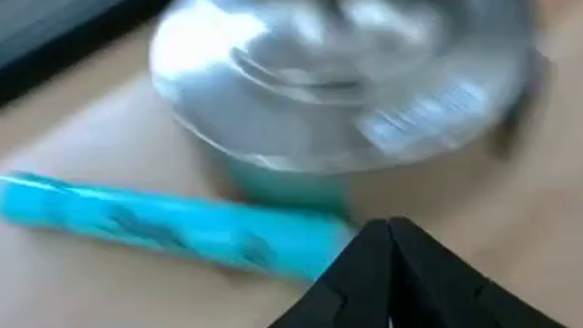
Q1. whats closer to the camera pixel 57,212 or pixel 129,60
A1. pixel 57,212

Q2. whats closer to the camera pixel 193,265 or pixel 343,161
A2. pixel 343,161

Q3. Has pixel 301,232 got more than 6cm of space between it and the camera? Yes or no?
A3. yes

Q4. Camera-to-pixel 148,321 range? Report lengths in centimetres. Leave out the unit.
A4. 14.3

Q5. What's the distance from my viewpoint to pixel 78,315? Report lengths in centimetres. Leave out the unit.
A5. 14.9

